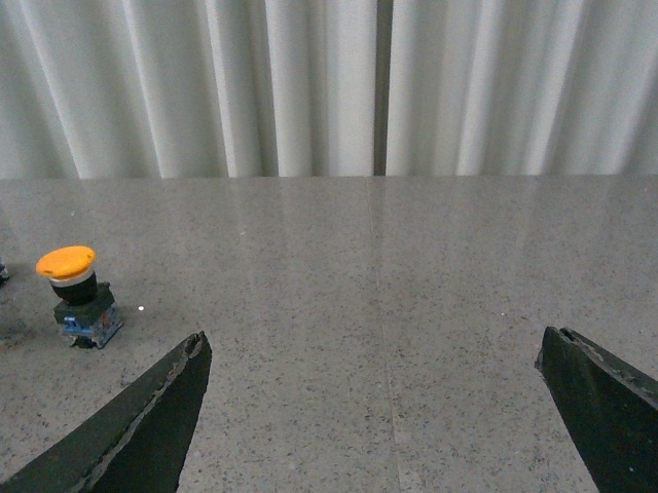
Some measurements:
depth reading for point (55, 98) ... 63.5 cm
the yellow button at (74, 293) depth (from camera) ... 30.4 cm
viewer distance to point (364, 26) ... 56.6 cm
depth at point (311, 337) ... 34.0 cm
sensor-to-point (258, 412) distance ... 27.6 cm
